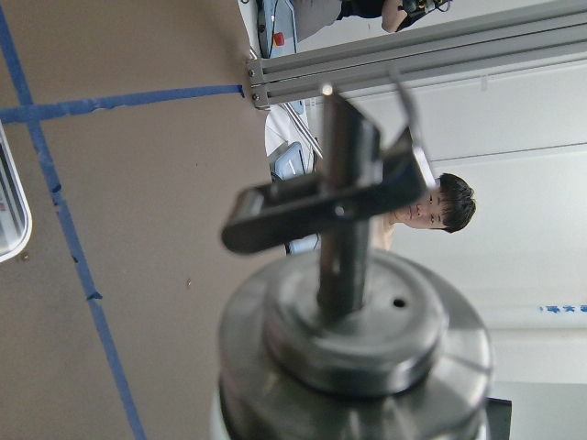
Query: Depth to point [74, 178], please. [centimeters] Digits only.
Result: 29.0
Query: Guess how far point [519, 144] is from the lens. [centimeters] Digits only.
Result: 226.0
Query: If I'm looking through this camera, how far away is point [28, 245] in centimeters? Digits only.
Result: 25.3
Query: depth of point [204, 93]
[centimeters] Digits only.
Result: 47.8
Query: In this picture, how far from the camera is point [49, 251] in centimeters? Digits only.
Result: 26.6
Query: Next: point [444, 334] or point [294, 99], which is closer to the camera?
Result: point [444, 334]
Query: If you stretched a string from point [519, 144] straight to point [49, 251], how long would it be in centimeters? Digits only.
Result: 244.5
